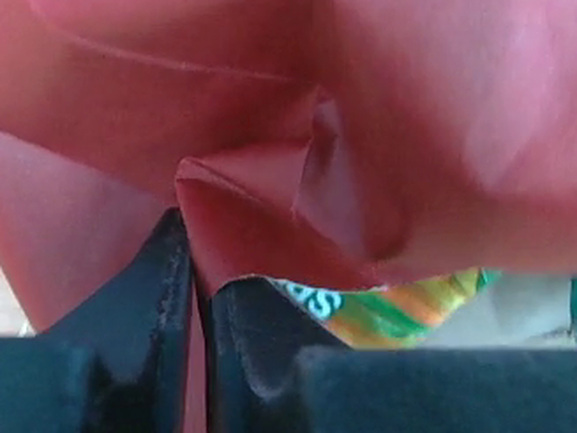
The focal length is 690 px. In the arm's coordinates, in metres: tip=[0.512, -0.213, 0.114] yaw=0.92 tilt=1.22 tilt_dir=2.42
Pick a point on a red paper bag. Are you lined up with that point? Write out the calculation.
Red paper bag: pixel (514, 50)
Where the gripper would land if lowered straight down: (198, 231)
Gap right in the picture ≈ 0.029 m
Gap up in the picture ≈ 0.010 m
Picture right, in the arm's axes = (cos(yaw), sin(yaw)) = (cos(0.92), sin(0.92)) = (0.606, 0.796)
Picture up, in the arm's axes = (-sin(yaw), cos(yaw)) = (-0.796, 0.606)
Move = gap right × picture right + gap up × picture up = 0.029 × (0.606, 0.796) + 0.010 × (-0.796, 0.606) = (0.010, 0.029) m
Goal = tip + move = (0.512, -0.213) + (0.010, 0.029) = (0.522, -0.184) m
Length of the move = √(0.010² + 0.029²) = 0.031 m
Lined up (within 0.02 m)? 0.031 ≥ 0.02, so no
